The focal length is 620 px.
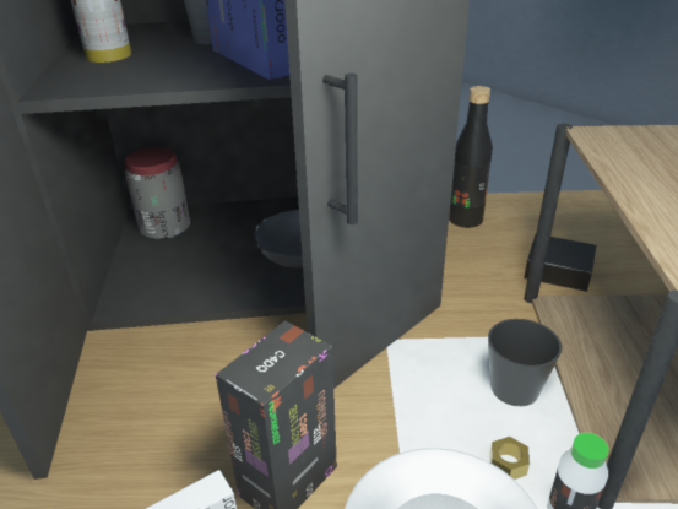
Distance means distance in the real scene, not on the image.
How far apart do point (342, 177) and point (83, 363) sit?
44.9cm

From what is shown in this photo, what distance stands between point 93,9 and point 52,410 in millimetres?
477

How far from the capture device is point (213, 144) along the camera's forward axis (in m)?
1.064

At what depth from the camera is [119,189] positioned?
1.057 metres

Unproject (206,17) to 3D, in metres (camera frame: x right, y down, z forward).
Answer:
(-0.174, -0.311, 0.816)

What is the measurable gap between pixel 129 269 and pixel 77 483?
1.247 ft

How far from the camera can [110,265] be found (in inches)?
38.16

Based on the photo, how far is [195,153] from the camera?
1.070 m

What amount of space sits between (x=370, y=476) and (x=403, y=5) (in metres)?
0.463

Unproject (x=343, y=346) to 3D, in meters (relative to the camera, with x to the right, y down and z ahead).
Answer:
(0.005, 0.110, 0.737)

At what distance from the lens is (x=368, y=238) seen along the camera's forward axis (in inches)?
27.05

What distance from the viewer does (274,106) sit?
1037mm

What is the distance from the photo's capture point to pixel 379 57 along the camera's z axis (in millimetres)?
585

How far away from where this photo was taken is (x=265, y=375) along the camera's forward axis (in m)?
0.535

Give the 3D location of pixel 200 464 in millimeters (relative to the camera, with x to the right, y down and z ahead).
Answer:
(-153, 230, 674)

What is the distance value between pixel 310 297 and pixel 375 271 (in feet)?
0.333

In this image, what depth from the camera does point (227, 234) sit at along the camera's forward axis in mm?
1036
